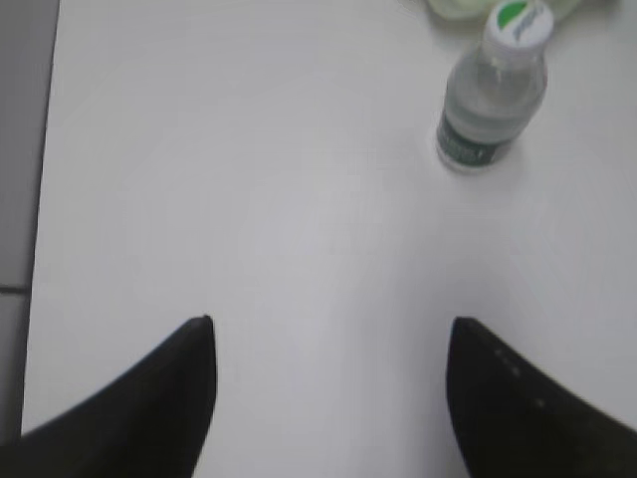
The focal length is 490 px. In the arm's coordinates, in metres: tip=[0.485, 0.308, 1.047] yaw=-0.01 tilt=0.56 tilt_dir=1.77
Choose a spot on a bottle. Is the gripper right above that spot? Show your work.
Bottle: pixel (496, 85)
Spot straight below the gripper: (368, 329)
Offset right in the picture: about 0.079 m
Offset up in the picture: about 0.141 m
Picture right, in the arm's axes = (cos(yaw), sin(yaw)) = (cos(-0.01), sin(-0.01)) = (1.000, -0.010)
Picture up, in the arm's axes = (-sin(yaw), cos(yaw)) = (0.010, 1.000)
Move = offset right * picture right + offset up * picture up = 0.079 * (1.000, -0.010) + 0.141 * (0.010, 1.000) = (0.080, 0.140) m
New position = tip + move = (0.485, 0.308) + (0.080, 0.140) = (0.565, 0.448) m
Length of the move = sqrt(0.080^2 + 0.140^2) = 0.161 m
Lined up (within 0.02 m)? 0.161 >= 0.02, so no
